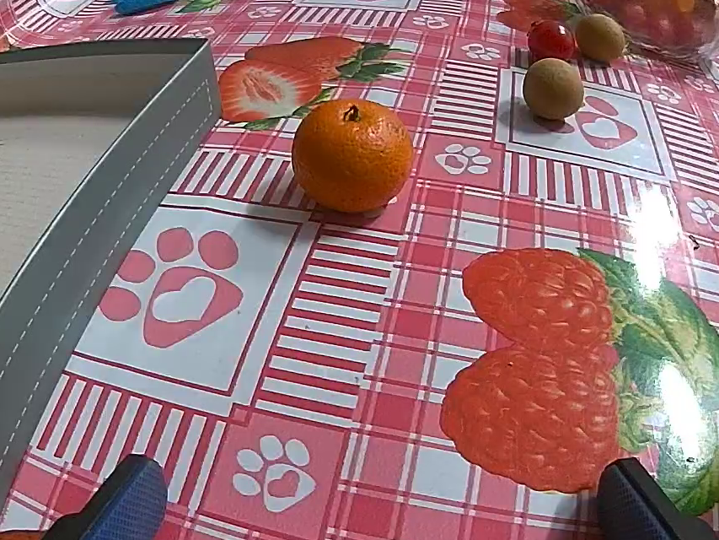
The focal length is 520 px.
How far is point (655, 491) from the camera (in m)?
0.09
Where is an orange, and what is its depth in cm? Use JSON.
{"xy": [350, 148], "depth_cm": 14.3}
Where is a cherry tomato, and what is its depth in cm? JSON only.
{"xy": [551, 37], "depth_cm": 21.7}
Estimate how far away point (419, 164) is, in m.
0.18
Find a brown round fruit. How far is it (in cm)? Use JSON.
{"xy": [551, 87], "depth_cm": 18.4}
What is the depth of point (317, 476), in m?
0.11
